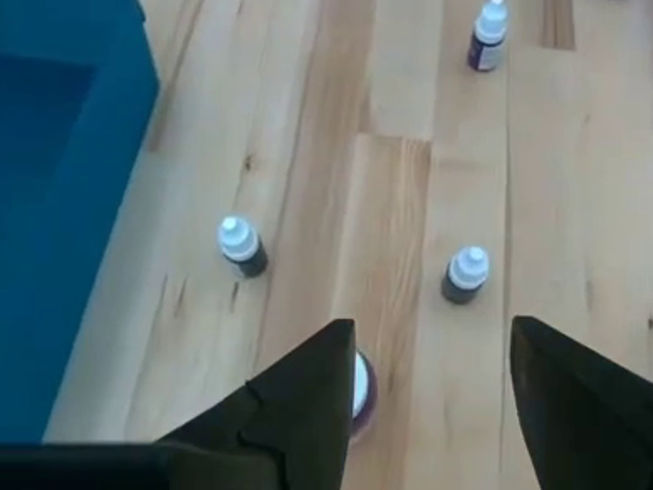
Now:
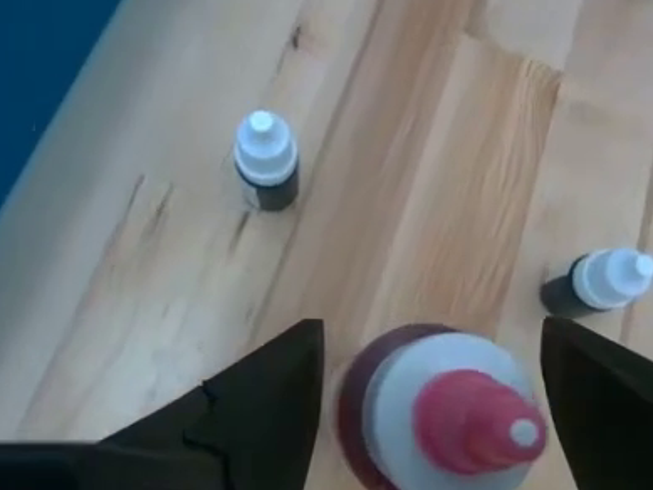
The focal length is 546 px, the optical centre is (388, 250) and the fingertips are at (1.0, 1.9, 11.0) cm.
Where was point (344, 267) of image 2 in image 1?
[307, 303]
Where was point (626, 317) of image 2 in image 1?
[506, 293]
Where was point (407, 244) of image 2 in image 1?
[345, 280]
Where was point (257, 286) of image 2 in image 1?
[253, 328]
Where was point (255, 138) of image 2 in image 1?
[229, 233]
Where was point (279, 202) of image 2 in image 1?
[256, 270]
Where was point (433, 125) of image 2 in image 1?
[348, 197]
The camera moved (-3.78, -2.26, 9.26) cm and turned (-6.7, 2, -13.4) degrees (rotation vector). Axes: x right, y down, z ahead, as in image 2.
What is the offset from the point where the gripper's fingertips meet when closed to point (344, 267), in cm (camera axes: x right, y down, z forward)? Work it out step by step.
Same point in image 1: (307, 303)
Lens distortion: small
With the camera's turn undone = (307, 303) rotated by (6.7, -2, 13.4) degrees = (285, 217)
Disparity in x = 285 − 344 = -59 px
Pixels from centre = 285 − 388 = -103 px
Depth = (focal length × move right − pixels from centre × move ahead) / disparity = (546 × (-3.78) − (-103) × 9.26) / (-59) = (-2063.88 − (-953.78)) / (-59) = -1110.1 / (-59) = 18.8 cm
Right of the camera = (x − centre x) × depth / focal length = (344 − 388) × 18.8 / 546 = -1.5 cm
Down from the camera = (y − centre y) × depth / focal length = (267 − 250) × 18.8 / 546 = 0.6 cm
From the fingertips = (right, down, depth) − fingertips = (-1.5, 0.6, 18.8) − (1.0, 1.9, 11.0) = (-2.5, -1.3, 7.8) cm
Between the fingers? no
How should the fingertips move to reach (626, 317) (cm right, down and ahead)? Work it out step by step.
Same point in image 1: (506, 293)
Lens distortion: small
With the camera's turn undone = (506, 293) rotated by (6.7, -2, 13.4) degrees = (480, 253)
Disparity in x = 480 − 626 = -146 px
Pixels from centre = 480 − 388 = 92 px
Depth = (focal length × move right − pixels from centre × move ahead) / disparity = (546 × (-3.78) − 92 × 9.26) / (-146) = (-2063.88 − 851.92) / (-146) = -2915.8 / (-146) = 20.0 cm
Right of the camera = (x − centre x) × depth / focal length = (626 − 388) × 20.0 / 546 = 8.7 cm
Down from the camera = (y − centre y) × depth / focal length = (317 − 250) × 20.0 / 546 = 2.5 cm
From the fingertips = (right, down, depth) − fingertips = (8.7, 2.5, 20.0) − (1.0, 1.9, 11.0) = (7.7, 0.6, 9.0) cm
Between the fingers? no
